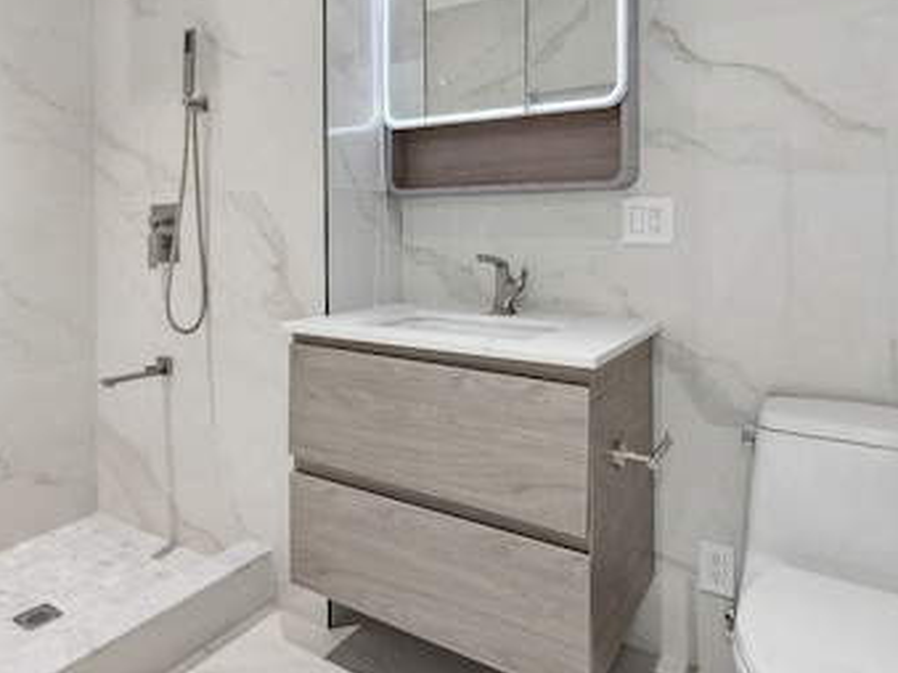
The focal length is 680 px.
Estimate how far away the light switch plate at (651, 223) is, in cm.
158.9
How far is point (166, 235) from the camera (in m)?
2.054
